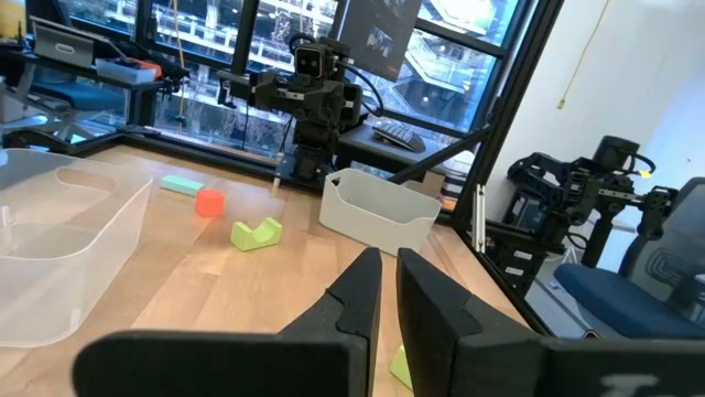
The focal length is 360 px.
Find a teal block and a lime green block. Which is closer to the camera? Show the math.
Teal block: pixel (177, 183), depth ~ 58.4 cm
Lime green block: pixel (248, 238), depth ~ 47.3 cm
Depths: 47.3 < 58.4
Closer to the camera: lime green block
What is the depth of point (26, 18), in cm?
178.3
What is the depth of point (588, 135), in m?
3.070
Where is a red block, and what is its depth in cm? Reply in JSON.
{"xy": [209, 199], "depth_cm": 52.7}
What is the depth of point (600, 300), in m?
1.491
